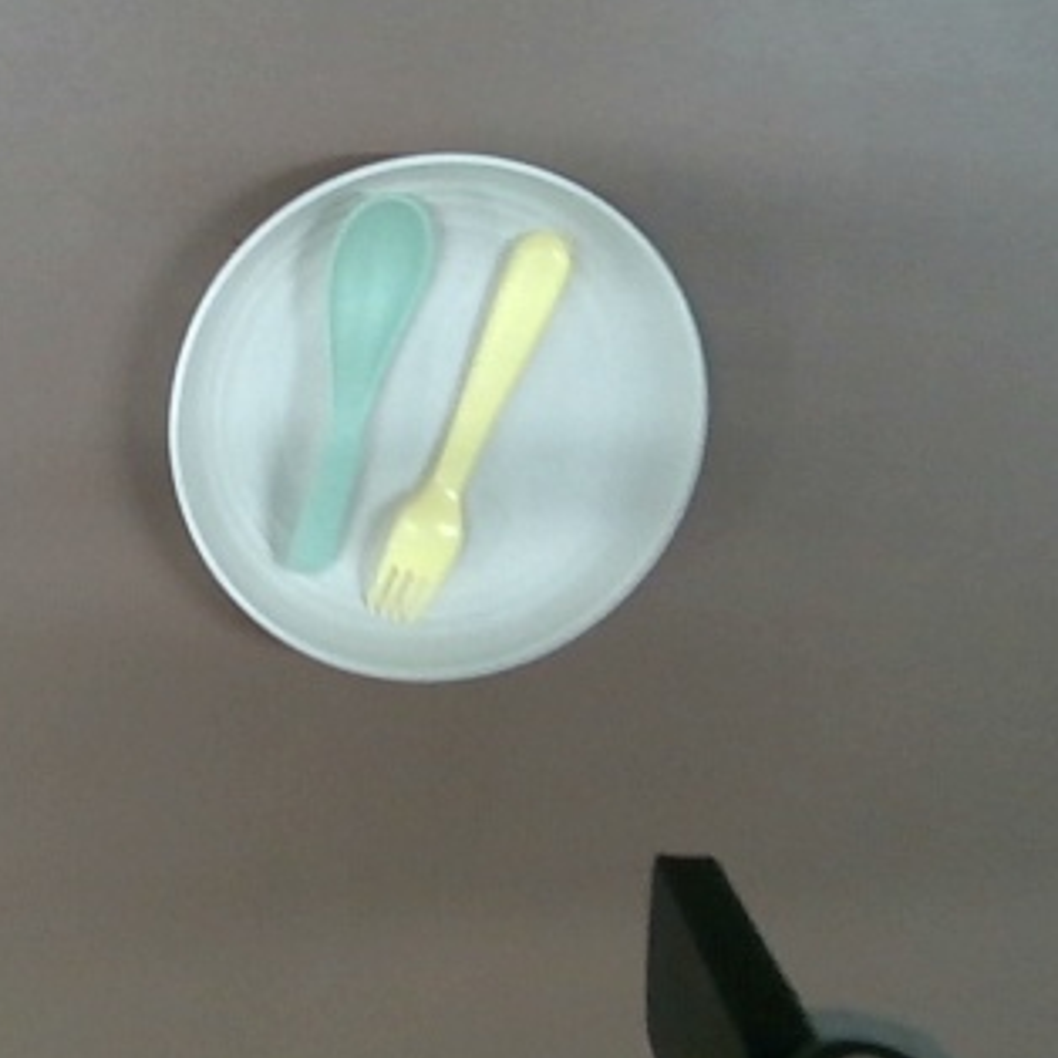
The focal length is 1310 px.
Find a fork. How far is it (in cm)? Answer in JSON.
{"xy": [422, 547], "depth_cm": 50.1}
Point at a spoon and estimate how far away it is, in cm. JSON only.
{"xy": [385, 244], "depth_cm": 46.5}
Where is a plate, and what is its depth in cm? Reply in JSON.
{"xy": [581, 490], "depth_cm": 51.5}
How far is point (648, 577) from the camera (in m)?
0.54
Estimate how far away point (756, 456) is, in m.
0.53
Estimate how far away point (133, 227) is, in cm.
46.6
